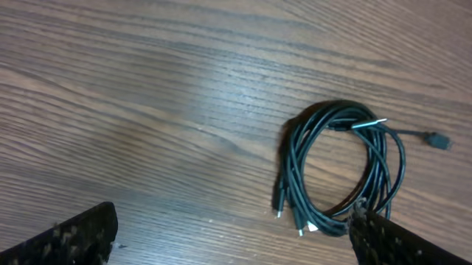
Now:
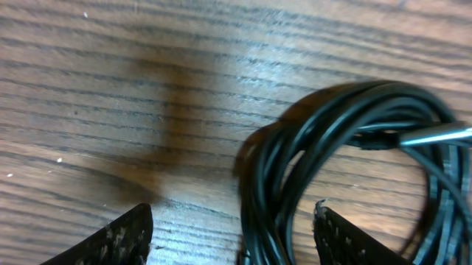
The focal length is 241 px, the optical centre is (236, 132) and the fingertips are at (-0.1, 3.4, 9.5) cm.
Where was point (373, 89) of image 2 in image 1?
[339, 103]
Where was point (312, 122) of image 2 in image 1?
[313, 117]
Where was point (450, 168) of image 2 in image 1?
[377, 143]
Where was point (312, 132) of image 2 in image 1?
[313, 121]
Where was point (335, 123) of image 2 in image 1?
[324, 117]
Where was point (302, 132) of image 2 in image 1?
[309, 121]
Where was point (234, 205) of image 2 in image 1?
[274, 156]
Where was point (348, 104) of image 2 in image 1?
[328, 109]
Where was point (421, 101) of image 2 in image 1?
[361, 110]
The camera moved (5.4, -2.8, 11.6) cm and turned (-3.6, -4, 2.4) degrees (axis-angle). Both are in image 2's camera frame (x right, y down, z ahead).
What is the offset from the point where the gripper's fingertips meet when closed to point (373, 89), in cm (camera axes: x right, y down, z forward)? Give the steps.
Match in image 1: (339, 103)
Lens distortion: small, but the point shifts too little to triangulate reliably
Depth ≈ 9.8 cm
Right of the camera = (x - centre x) × depth / focal length = (373 - 236) × 9.8 / 241 = 5.6 cm
Down from the camera = (y - centre y) × depth / focal length = (89 - 132) × 9.8 / 241 = -1.7 cm
Offset = (right, down, depth) - fingertips = (5.6, -1.7, 9.8) - (-0.1, 3.4, 9.5) = (5.7, -5.1, 0.3) cm
If I closed now, would that point be between the fingertips? no
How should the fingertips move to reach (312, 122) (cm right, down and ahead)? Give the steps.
Match in image 1: (313, 117)
Lens distortion: small
Without the rotation = (313, 117) rotated by (3.6, 4, -2.4) degrees = (332, 97)
Disparity in y = 97 - 122 = -25 px
Pixels from centre = 97 - 132 = -35 px
Depth = (focal length × move down - pixels from centre × move ahead) / disparity = (241 × (-2.8) - (-35) × 11.6) / (-25) = (-674.8 - (-406)) / (-25) = -268.8 / (-25) = 10.8 cm
Right of the camera = (x - centre x) × depth / focal length = (312 - 236) × 10.8 / 241 = 3.4 cm
Down from the camera = (y - centre y) × depth / focal length = (122 - 132) × 10.8 / 241 = -0.4 cm
Offset = (right, down, depth) - fingertips = (3.4, -0.4, 10.8) - (-0.1, 3.4, 9.5) = (3.5, -3.8, 1.3) cm
If I closed now, would that point be between the fingertips? no
